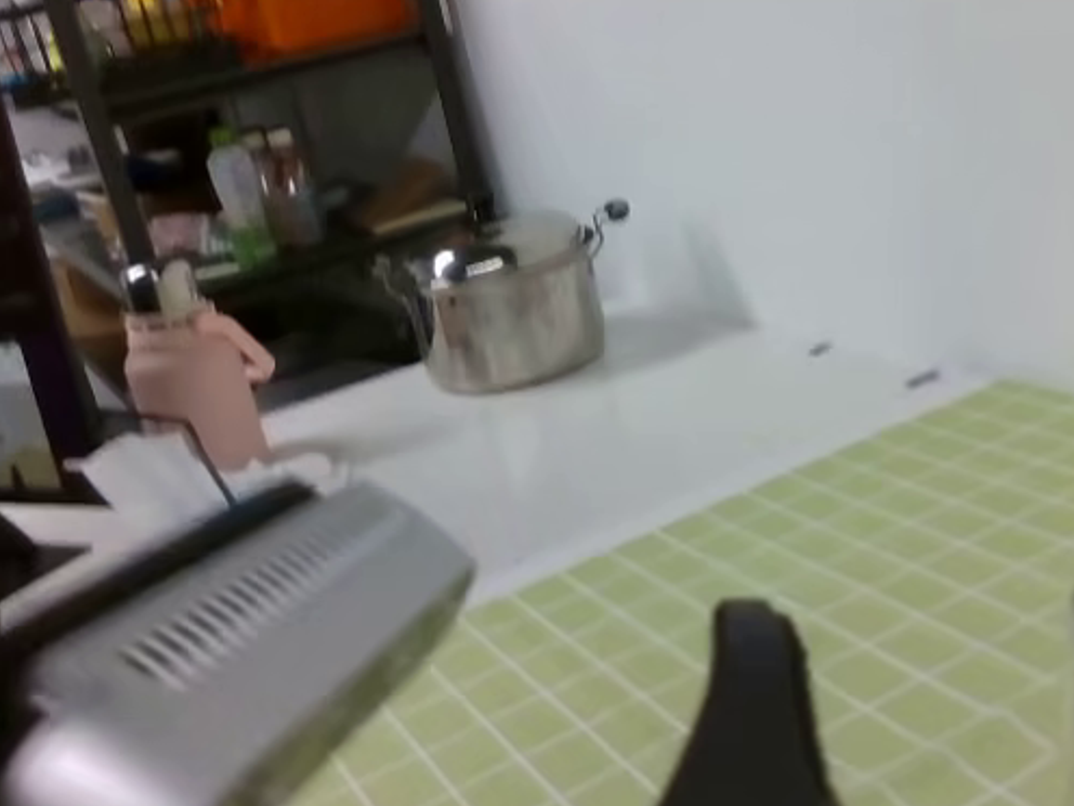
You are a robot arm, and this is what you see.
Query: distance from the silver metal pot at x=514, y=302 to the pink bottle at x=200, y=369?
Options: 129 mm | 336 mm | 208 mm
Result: 336 mm
